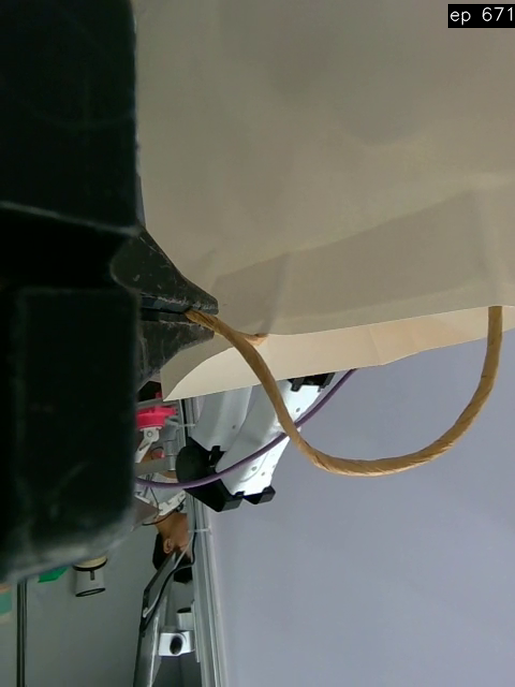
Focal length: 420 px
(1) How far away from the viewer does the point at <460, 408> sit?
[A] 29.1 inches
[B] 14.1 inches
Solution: A
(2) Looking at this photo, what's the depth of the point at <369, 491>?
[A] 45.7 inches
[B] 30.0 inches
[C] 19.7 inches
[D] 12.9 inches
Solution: B
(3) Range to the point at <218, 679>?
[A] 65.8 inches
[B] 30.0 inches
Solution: B
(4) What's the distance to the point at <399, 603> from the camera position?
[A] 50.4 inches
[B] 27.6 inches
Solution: B
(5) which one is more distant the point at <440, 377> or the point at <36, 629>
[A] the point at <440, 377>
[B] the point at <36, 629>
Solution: B
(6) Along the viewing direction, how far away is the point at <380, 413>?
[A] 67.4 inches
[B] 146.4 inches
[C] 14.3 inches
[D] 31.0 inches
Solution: D
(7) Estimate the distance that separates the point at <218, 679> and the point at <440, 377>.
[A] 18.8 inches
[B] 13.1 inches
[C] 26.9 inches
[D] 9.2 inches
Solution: C
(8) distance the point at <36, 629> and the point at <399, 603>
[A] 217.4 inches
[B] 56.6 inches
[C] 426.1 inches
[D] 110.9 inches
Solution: D
